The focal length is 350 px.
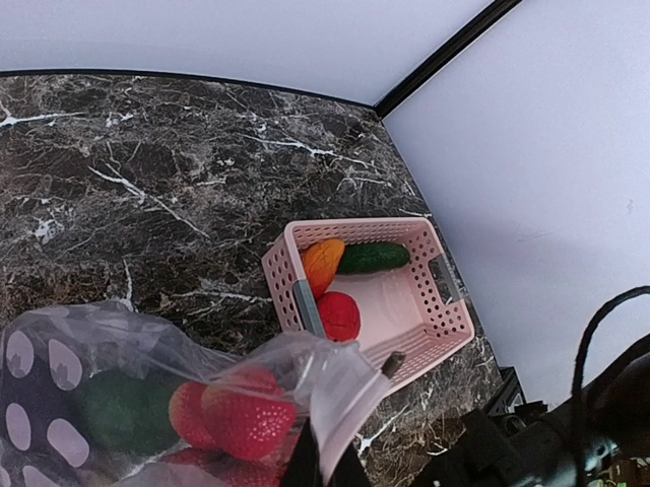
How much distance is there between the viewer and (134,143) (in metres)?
0.39

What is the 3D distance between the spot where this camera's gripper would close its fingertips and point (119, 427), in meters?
0.26

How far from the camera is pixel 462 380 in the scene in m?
0.56

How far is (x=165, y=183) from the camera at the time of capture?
15.51 inches

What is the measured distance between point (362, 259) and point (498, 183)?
0.42 meters

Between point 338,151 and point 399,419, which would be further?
point 338,151

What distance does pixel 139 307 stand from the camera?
0.32 meters

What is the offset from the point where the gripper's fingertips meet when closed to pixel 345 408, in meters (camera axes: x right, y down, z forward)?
(0.005, -0.011, -0.008)

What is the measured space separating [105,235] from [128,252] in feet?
0.10

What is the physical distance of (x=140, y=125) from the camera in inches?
15.90

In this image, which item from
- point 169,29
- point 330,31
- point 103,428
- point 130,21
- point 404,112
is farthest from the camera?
point 404,112

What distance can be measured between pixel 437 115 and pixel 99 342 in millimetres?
810

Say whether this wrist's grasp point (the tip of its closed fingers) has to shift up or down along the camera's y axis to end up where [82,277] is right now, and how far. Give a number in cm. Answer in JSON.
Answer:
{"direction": "up", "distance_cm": 2.2}

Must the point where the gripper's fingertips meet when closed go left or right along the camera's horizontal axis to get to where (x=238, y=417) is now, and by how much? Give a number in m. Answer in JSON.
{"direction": "left", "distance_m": 0.035}

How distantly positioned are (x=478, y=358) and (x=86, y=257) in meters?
0.68

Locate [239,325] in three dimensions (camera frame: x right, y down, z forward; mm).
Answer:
(-86, 90, 377)

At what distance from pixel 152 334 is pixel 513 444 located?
32.4cm

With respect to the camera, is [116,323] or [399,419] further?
[399,419]

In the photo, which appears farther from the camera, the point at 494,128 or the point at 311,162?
the point at 494,128

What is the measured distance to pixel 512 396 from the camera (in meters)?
0.65

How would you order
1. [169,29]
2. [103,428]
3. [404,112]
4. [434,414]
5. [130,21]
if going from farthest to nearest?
[404,112]
[434,414]
[169,29]
[130,21]
[103,428]

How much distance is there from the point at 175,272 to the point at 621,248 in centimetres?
76.2

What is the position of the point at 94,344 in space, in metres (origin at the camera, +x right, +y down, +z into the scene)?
(-0.208, 0.093, 0.273)

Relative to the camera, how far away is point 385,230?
1.695 feet

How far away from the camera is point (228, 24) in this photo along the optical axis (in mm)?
457

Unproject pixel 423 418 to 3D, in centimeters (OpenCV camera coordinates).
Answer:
(16.3, 26.6, 47.2)

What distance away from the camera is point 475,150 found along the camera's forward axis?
715mm
